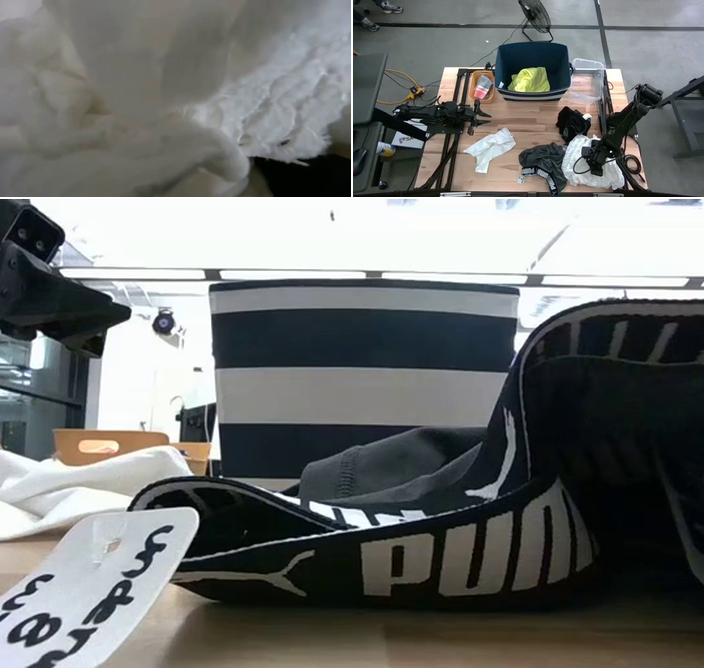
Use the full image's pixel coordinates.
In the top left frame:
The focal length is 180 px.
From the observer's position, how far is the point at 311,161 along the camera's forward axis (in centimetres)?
6.5

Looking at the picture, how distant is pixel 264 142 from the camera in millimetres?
78

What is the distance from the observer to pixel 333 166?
58 millimetres

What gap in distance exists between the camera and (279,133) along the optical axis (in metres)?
0.077

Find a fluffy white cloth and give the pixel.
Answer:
(165,110)
